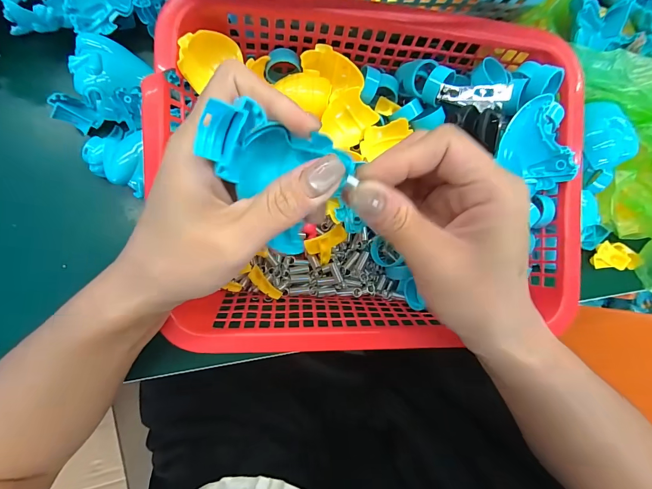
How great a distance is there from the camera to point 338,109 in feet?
0.779

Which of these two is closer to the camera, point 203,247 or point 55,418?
point 203,247

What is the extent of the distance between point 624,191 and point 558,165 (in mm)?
97

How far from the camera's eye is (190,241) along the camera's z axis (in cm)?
13.9

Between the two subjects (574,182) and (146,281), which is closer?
(146,281)

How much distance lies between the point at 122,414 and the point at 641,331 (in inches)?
25.33

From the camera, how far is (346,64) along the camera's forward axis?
0.237 m

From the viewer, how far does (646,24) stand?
28.6 cm

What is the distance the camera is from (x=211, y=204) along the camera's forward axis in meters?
0.139

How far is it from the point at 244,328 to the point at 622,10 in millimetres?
372

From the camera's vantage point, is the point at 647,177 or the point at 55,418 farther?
the point at 647,177

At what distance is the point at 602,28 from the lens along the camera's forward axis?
0.876ft

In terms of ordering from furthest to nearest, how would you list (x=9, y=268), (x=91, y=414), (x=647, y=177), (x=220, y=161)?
(x=9, y=268)
(x=647, y=177)
(x=91, y=414)
(x=220, y=161)

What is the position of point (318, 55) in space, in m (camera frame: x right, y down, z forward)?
(-0.005, -0.130, 0.228)

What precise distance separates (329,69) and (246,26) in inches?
2.41

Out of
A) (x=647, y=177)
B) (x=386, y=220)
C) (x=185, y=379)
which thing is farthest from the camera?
(x=185, y=379)

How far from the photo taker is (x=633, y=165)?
0.271 meters

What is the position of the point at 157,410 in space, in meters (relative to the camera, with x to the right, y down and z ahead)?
(-0.215, 0.212, 0.424)

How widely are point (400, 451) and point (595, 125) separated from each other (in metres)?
0.297

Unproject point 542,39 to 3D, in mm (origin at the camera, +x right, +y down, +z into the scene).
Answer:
(154, -145, 235)

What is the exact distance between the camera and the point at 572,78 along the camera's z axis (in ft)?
0.767

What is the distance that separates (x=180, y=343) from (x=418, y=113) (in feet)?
0.741

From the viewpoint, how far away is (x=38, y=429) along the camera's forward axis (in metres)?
0.186
